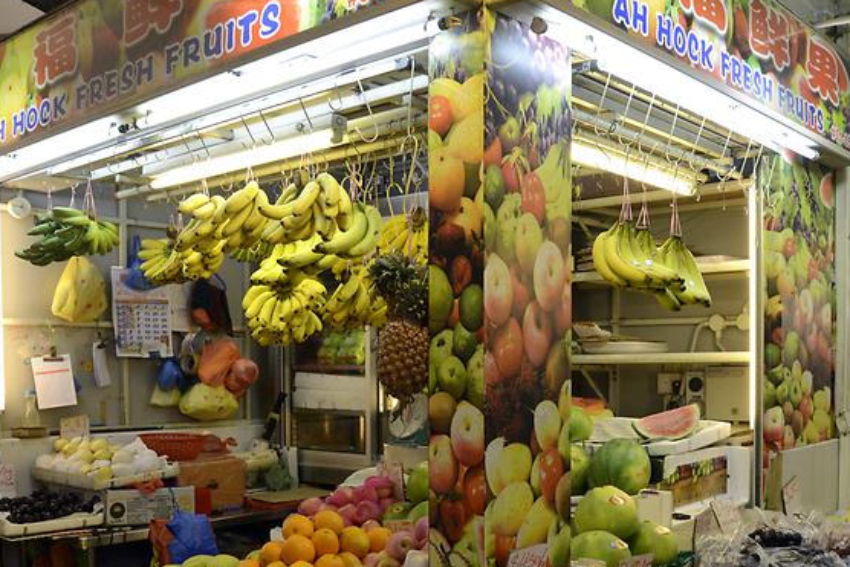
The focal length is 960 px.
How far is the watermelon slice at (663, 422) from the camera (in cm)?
422.3
